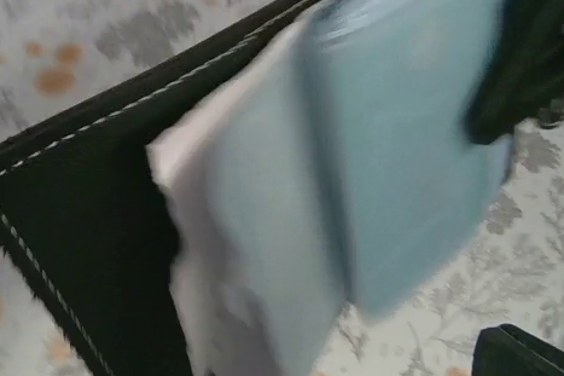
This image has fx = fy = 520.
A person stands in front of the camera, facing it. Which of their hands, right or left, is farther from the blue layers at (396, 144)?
Right
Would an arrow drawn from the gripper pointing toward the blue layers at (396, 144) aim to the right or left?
Right
